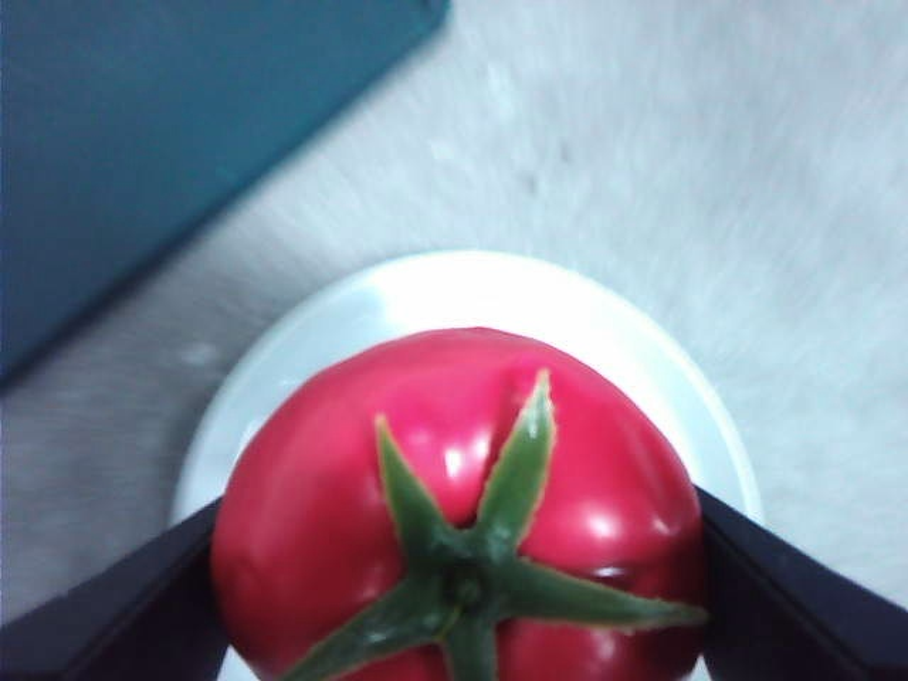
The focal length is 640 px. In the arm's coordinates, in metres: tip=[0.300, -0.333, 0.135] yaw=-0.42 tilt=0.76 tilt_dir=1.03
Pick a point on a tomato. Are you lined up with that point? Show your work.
Tomato: at (460, 511)
Going straight down, the gripper lands at: (469, 495)
Error right in the image ~ -0.005 m
Error up in the image ~ -0.008 m
Image right, in the arm's axes = (cos(yaw), sin(yaw)) = (cos(-0.42), sin(-0.42)) = (0.913, -0.408)
Image up, in the arm's axes = (-sin(yaw), cos(yaw)) = (0.408, 0.913)
Move = error right * image right + error up * image up = -0.005 * (0.913, -0.408) + (-0.008) * (0.408, 0.913) = (-0.008, -0.005) m
Target = tip + move = (0.300, -0.333) + (-0.008, -0.005) = (0.292, -0.338) m
Length of the move = sqrt((-0.008)**2 + (-0.005)**2) = 0.009 m
Lined up (within 0.02 m)? 0.009 < 0.02, so yes
